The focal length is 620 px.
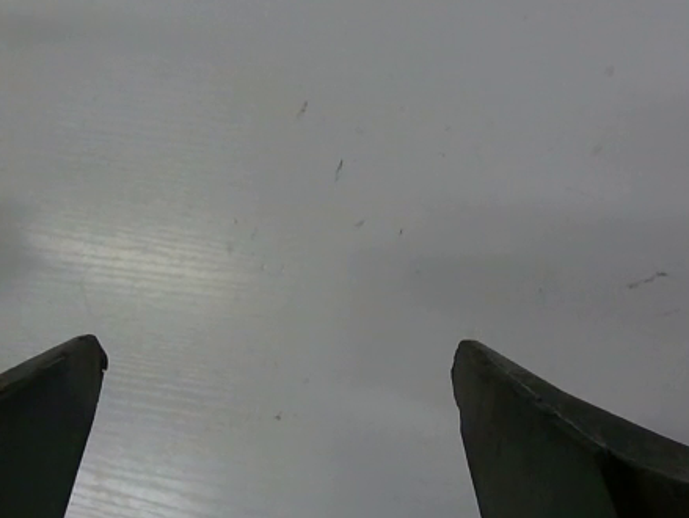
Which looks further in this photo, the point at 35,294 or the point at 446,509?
the point at 35,294

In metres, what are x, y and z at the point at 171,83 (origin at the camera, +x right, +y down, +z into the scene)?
(-0.090, -0.091, 0.316)

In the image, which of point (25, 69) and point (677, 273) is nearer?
point (677, 273)

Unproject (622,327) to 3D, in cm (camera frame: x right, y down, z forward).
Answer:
(12.5, 3.1, 28.7)

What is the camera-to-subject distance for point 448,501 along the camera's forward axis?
0.912ft

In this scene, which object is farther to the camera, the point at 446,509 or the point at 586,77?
the point at 586,77

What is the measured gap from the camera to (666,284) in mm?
289

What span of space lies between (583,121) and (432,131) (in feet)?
0.232

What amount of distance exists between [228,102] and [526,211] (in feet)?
0.511

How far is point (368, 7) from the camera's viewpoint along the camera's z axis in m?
0.317

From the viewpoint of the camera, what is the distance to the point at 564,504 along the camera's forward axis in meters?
0.089

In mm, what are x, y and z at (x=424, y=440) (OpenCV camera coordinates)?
(36, 83, 282)

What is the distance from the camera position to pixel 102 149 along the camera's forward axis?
31.2 centimetres

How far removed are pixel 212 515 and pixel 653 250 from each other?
237 millimetres

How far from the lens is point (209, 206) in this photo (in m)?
0.304

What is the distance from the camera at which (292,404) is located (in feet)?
0.943

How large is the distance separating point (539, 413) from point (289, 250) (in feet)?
0.690

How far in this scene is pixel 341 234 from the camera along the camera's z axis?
0.982ft

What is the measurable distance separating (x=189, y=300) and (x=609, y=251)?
19.9 cm

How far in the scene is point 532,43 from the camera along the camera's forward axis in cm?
31.0

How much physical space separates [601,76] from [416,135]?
92mm
